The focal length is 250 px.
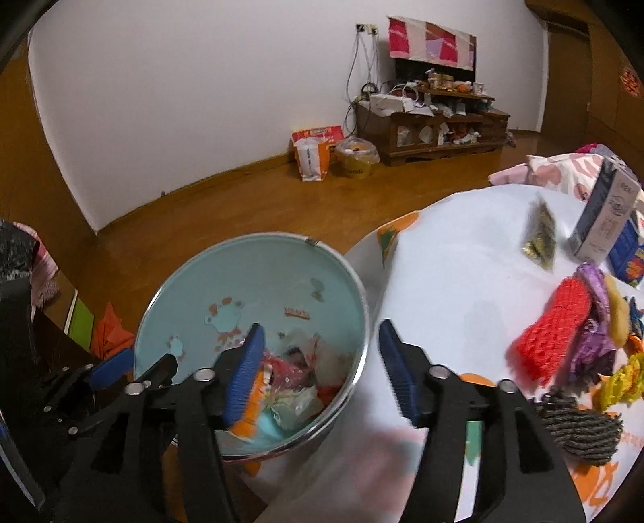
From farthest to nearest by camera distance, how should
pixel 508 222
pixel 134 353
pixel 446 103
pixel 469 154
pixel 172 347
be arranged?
pixel 469 154
pixel 446 103
pixel 172 347
pixel 508 222
pixel 134 353

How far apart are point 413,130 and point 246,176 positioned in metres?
1.267

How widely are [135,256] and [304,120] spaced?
1.528 m

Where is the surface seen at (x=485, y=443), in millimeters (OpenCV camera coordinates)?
(48, 52, 45)

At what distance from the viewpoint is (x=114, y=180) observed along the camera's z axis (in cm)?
137.6

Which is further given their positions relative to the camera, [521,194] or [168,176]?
[168,176]

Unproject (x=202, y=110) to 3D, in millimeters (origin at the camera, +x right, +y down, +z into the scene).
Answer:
(-798, -1065, 1341)

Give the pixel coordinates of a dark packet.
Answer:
(541, 229)

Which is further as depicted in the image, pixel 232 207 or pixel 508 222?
pixel 232 207

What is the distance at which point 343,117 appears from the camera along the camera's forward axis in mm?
1701

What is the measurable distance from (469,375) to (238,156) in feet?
6.330

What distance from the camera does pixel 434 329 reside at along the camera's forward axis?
156 mm

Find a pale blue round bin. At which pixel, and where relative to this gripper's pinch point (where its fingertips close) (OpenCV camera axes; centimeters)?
(257, 277), offset (-7.5, -2.0, 17.0)

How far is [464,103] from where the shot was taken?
1.476 metres

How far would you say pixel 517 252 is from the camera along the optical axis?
0.187 m

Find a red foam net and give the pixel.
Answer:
(555, 330)

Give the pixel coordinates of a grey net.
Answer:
(579, 426)

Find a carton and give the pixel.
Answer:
(607, 213)

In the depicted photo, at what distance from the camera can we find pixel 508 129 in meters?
2.220

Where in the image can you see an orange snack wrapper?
(249, 406)

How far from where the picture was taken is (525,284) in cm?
16.5

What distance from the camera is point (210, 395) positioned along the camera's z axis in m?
0.069

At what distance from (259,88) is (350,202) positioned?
1041 mm
